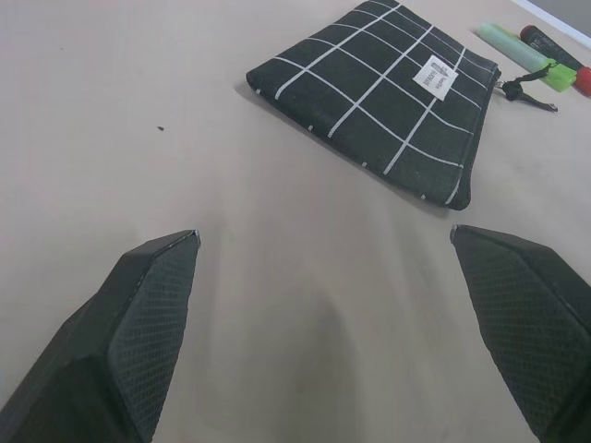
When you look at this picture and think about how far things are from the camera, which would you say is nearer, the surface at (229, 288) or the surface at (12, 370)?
The surface at (12, 370)
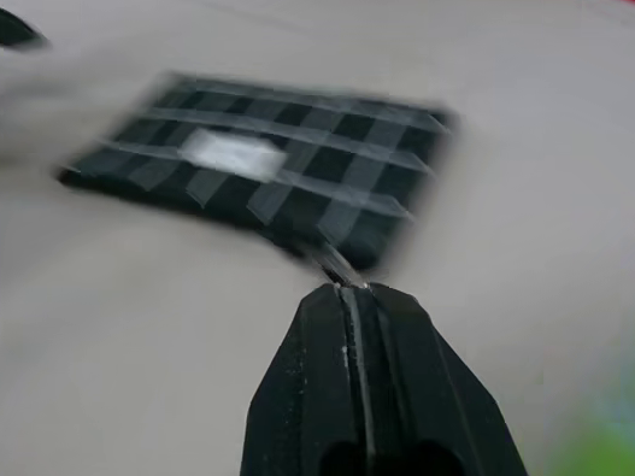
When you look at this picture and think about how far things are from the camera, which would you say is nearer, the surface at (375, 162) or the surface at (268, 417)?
The surface at (268, 417)
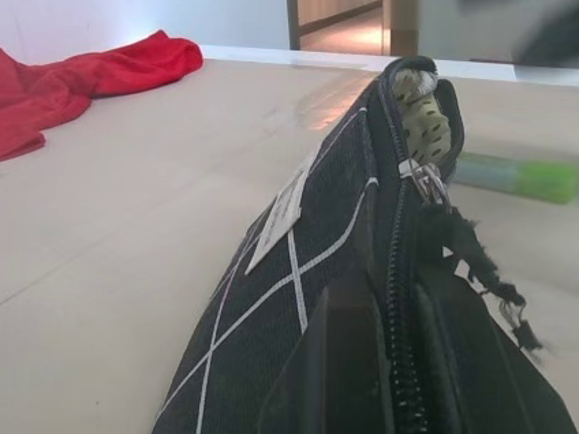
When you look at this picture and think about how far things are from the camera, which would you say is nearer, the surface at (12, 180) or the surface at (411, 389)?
The surface at (411, 389)
